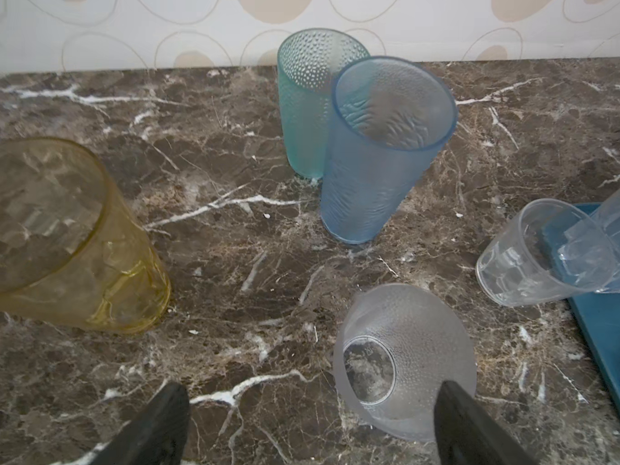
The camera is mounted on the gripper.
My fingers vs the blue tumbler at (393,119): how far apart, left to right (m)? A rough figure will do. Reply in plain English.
Looks like 0.06 m right.
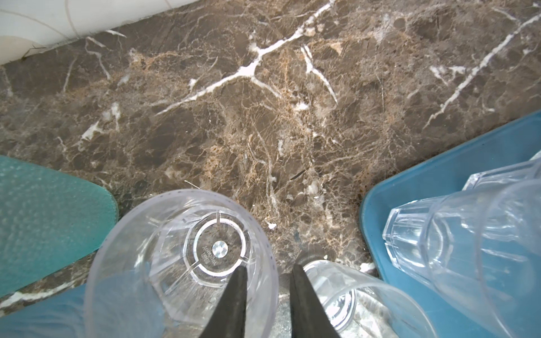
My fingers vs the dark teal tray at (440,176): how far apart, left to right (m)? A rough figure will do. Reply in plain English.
Looks like 0.17 m right.
